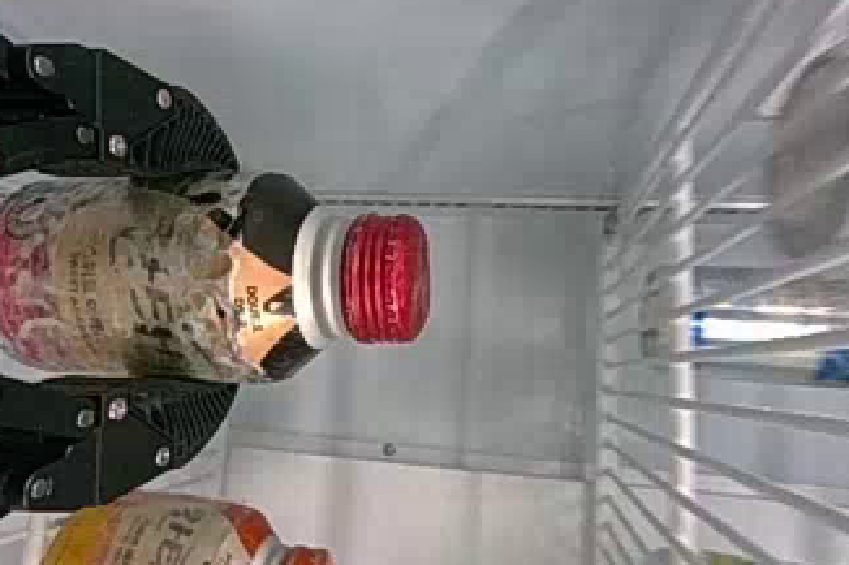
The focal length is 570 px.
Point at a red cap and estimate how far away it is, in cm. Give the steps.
Location: (386, 277)
Edges: (385, 217), (385, 342)
Size in the image = 342 - 217 = 125 px
Actual size ≈ 3.1 cm
Distance = focal length × actual size / size in the image = 570 × 3.1 / 125 = 14.1 cm
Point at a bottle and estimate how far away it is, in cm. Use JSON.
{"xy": [191, 277], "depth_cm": 13.6}
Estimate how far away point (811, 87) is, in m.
0.131
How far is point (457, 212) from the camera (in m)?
0.429
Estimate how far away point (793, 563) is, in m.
0.346
